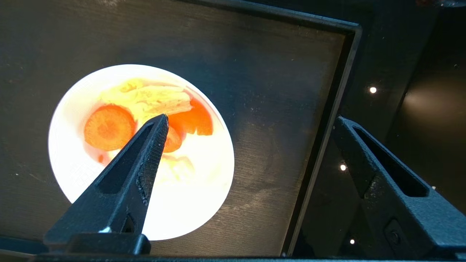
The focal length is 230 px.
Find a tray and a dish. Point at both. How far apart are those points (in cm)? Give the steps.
Tray: pixel (264, 55), depth: about 16.7 cm
Dish: pixel (128, 93), depth: about 16.2 cm
Offset across the image: about 9.9 cm
Depth offset = 16.7 - 16.2 = 0.5 cm
Distance = sqrt(offset across the image^2 + depth offset^2) = sqrt(9.9^2 + 0.5^2) = 9.9 cm
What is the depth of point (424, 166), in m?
0.193
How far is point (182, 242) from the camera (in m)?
0.212
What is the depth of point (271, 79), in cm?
17.2
